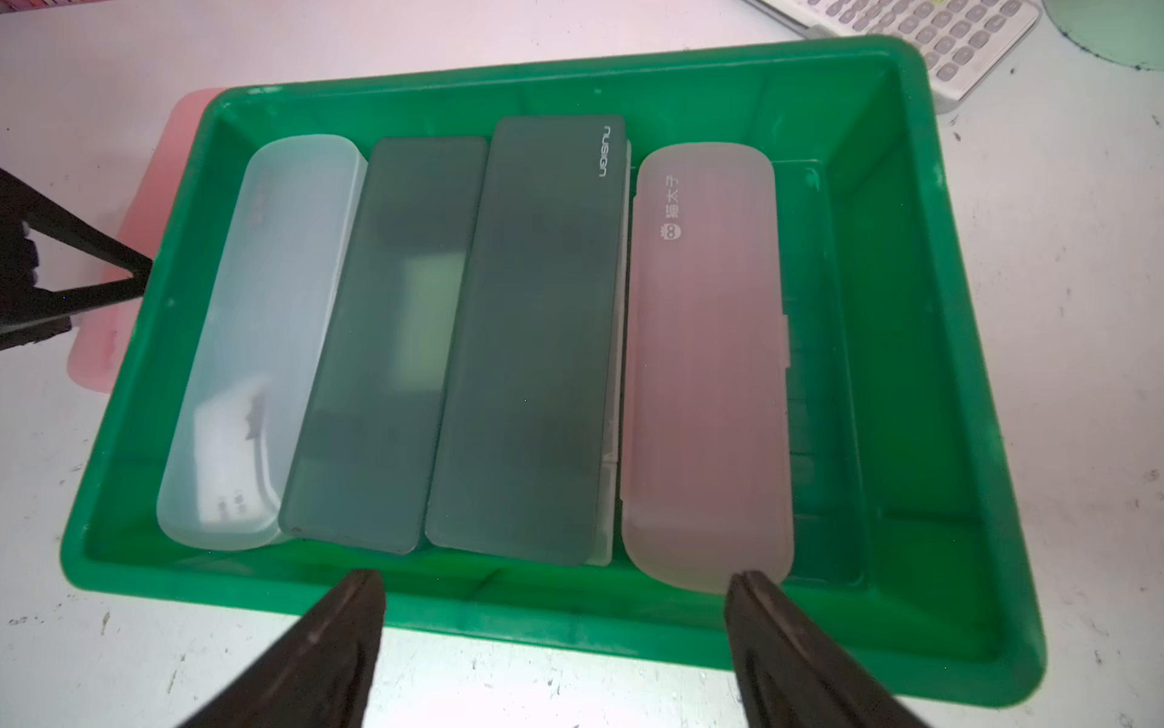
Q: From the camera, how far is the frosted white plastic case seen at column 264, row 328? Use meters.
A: The depth is 0.221 m.
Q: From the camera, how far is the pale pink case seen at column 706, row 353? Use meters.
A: The depth is 0.206 m.
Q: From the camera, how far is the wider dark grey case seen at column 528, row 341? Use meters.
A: The depth is 0.193 m.
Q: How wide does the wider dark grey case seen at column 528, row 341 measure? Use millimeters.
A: About 82 mm, judging by the image.
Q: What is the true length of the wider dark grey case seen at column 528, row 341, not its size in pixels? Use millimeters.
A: Roughly 209 mm at its longest.
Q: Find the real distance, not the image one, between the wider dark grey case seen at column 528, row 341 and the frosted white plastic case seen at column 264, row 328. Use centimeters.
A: Around 14.9 cm.
